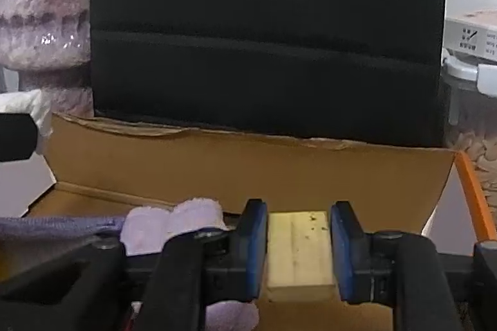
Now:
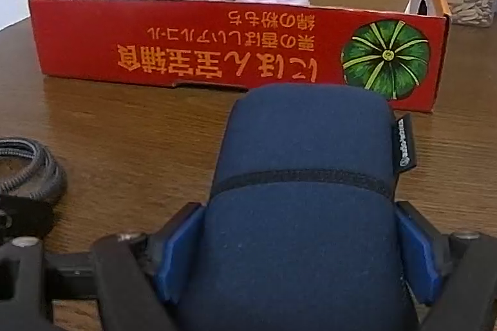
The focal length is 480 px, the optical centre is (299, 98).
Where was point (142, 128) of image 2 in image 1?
out of view
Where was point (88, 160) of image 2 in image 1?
out of view
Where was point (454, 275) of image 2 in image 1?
on the gripper
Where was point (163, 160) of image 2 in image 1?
out of view
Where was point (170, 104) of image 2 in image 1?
out of view
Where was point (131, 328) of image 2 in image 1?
on the gripper
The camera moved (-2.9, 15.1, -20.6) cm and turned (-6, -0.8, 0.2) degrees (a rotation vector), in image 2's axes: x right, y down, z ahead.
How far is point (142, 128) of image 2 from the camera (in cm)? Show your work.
In image 1: out of view, so can't triangulate
Estimated depth ≈ 30.1 cm
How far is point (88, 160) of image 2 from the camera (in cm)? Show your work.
In image 1: out of view, so can't triangulate
Estimated depth ≈ 26.6 cm
